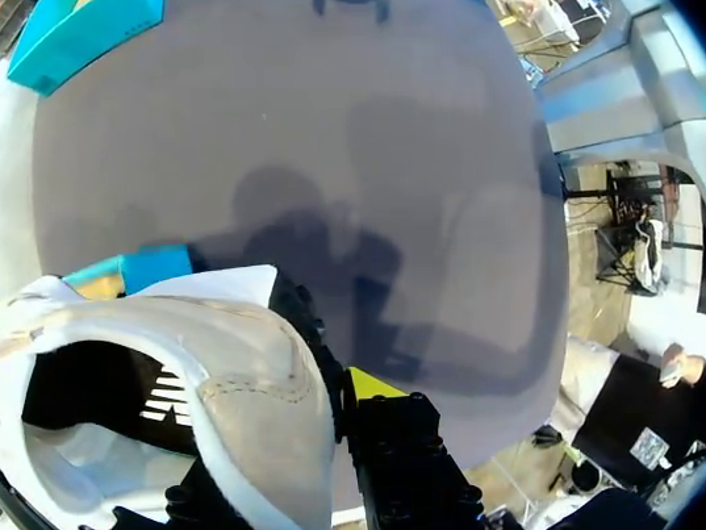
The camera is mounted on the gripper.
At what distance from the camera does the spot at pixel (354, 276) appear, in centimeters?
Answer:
35.7 centimeters from the camera.
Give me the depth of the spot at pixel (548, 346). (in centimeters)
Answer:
It's 45.3 centimeters away.
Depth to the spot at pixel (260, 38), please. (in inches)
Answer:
Roughly 11.4 inches.
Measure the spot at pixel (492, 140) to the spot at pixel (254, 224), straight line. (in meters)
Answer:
roughly 0.380 meters
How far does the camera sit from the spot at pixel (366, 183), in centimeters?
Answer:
Close to 34.5 centimeters.
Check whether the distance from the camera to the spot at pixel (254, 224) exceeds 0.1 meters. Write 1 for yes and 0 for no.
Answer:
1
